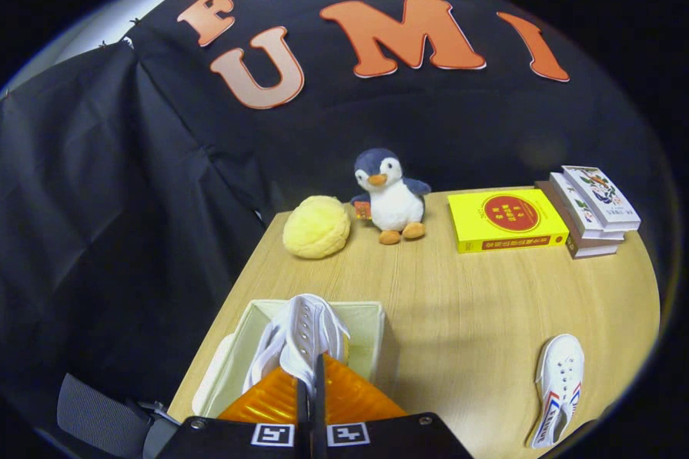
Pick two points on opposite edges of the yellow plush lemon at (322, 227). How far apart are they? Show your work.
True span ≈ 15.0 cm
Edges: (284, 227), (349, 227)
Span in the image = 349 - 284 = 65 px
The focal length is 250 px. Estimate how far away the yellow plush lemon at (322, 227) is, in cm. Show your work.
Depth = focal length * true span / span in the image = 250 * 15.0 / 65 = 57.7 cm
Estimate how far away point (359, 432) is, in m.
0.062
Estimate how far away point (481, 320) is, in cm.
33.5
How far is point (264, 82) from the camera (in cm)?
61.3
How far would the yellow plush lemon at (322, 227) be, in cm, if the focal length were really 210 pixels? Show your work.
Depth = focal length * true span / span in the image = 210 * 15.0 / 65 = 48.5 cm
